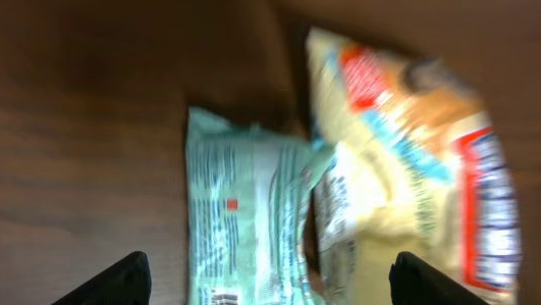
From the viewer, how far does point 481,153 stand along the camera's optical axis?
15.5 cm

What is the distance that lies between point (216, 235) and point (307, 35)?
13.1 cm

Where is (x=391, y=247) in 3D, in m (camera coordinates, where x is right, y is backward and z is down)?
(0.070, -0.190, 0.054)

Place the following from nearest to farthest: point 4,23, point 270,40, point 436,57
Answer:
point 4,23
point 270,40
point 436,57

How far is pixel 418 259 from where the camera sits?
8.5cm

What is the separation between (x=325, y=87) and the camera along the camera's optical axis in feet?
0.534

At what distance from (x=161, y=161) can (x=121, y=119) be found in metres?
0.029

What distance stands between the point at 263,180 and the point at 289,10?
0.108 meters

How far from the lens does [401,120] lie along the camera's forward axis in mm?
156

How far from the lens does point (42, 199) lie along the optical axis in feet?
0.505

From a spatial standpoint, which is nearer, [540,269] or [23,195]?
[23,195]

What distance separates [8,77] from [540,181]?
419 mm

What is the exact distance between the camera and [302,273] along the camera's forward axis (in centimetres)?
17.1

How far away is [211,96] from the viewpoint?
18.4 cm

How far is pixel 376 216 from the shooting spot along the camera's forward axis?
0.193 metres

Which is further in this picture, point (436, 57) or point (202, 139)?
point (436, 57)

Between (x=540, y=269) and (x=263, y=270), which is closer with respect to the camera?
(x=263, y=270)

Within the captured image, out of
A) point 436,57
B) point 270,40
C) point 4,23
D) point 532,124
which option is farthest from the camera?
point 532,124

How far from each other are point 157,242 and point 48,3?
12.7 cm

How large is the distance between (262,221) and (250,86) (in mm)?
79

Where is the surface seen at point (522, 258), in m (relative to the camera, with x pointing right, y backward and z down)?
(0.238, -0.310, 0.100)

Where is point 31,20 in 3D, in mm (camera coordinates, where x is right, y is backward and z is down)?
(-109, -149, -60)

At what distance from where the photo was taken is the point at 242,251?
0.538 ft
